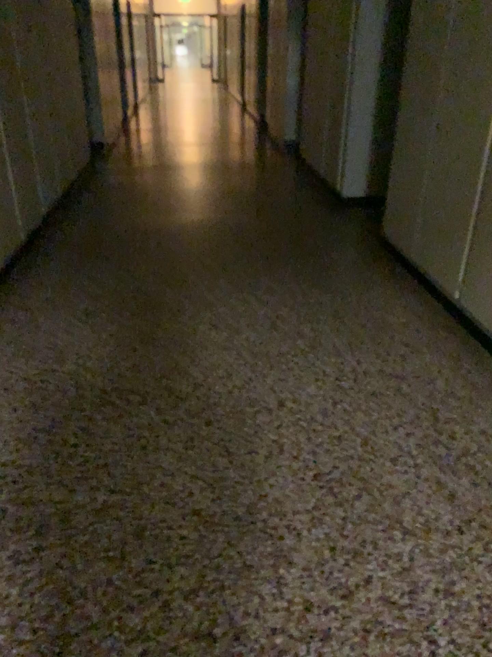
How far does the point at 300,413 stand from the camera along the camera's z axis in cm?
225

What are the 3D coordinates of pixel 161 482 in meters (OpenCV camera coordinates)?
(-0.29, 0.57, 1.88)

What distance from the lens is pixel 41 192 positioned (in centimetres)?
423

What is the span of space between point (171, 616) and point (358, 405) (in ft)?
3.86

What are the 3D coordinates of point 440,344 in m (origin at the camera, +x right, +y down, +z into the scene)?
(1.01, 0.12, 2.75)

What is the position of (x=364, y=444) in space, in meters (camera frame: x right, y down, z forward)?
(0.46, 0.48, 2.08)

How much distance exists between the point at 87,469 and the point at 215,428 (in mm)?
511

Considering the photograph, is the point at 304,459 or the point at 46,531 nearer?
the point at 46,531

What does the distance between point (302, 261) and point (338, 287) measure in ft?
1.61

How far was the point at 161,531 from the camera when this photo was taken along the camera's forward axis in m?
1.70

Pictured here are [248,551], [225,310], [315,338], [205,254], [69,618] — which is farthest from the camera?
[205,254]

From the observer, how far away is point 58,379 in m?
2.46

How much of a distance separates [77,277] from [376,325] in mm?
1958

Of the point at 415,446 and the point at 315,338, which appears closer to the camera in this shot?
the point at 415,446

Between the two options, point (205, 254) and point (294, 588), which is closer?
point (294, 588)

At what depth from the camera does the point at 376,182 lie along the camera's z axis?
4934 millimetres

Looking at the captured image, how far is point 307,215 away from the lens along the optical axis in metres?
4.86

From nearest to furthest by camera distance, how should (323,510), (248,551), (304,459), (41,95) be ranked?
1. (248,551)
2. (323,510)
3. (304,459)
4. (41,95)

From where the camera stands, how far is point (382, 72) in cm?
459

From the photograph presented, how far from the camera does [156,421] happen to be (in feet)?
7.19

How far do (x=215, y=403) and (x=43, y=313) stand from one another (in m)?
1.33

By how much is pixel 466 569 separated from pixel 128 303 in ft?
7.47

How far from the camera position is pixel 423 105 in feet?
10.4
